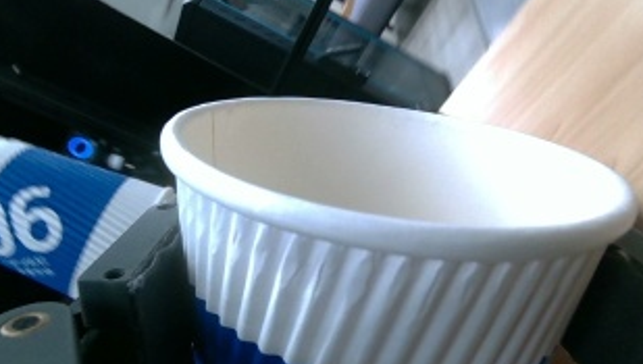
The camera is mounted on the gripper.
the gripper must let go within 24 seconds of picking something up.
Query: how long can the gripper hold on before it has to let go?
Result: 24 seconds
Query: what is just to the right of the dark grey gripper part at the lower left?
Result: the big white cup with ribbed sides is right next to it.
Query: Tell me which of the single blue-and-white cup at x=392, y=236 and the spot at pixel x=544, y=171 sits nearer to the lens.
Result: single blue-and-white cup at x=392, y=236
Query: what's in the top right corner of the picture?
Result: it's a pale surface that looks like wood.
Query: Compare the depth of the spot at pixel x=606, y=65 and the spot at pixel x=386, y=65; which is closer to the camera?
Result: spot at pixel x=606, y=65
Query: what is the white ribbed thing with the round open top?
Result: a paper cup
